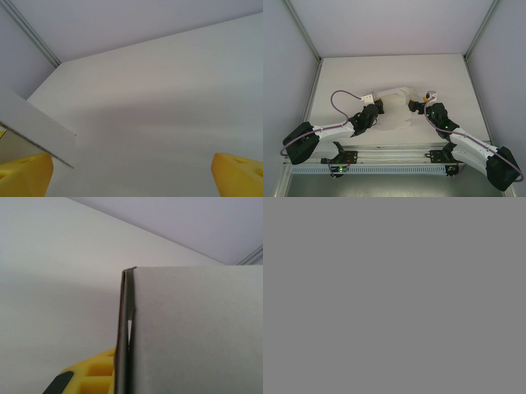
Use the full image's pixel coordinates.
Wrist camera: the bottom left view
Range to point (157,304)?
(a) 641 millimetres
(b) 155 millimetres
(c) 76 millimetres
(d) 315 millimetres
c
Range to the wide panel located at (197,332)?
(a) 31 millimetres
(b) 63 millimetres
b
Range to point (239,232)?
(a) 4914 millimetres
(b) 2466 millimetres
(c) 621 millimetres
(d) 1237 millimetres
c
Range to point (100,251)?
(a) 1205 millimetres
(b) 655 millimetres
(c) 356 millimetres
c
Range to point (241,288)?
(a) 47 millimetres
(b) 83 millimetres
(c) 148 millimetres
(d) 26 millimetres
b
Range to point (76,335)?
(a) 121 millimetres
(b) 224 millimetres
b
